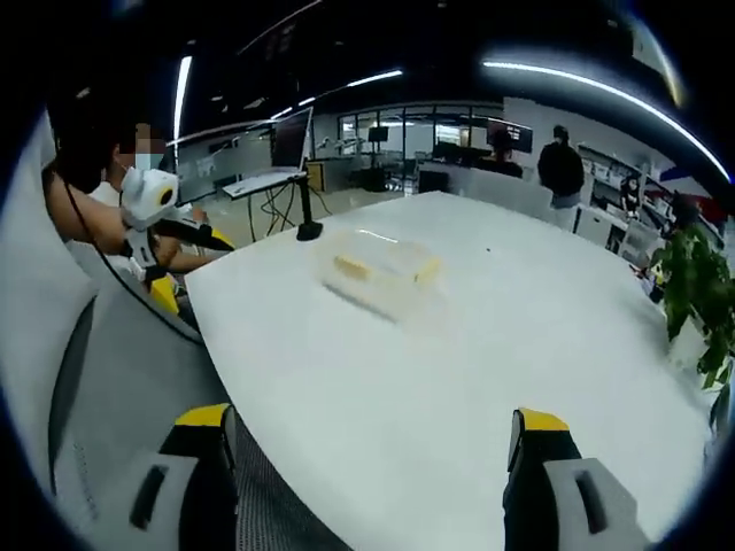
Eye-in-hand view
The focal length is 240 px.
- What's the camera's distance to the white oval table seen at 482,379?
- 0.25 m
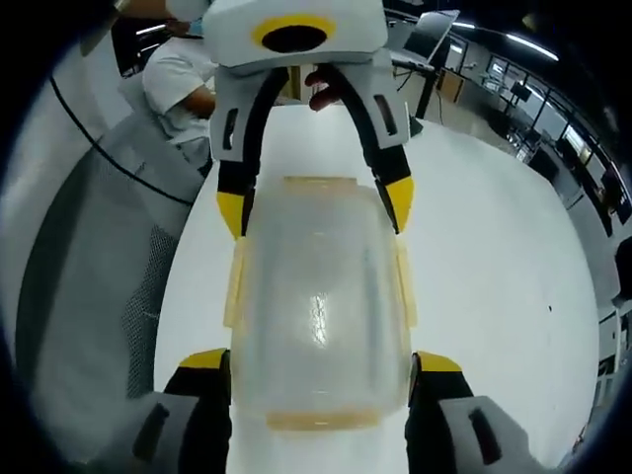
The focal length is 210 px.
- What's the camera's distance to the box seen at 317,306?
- 0.16 m
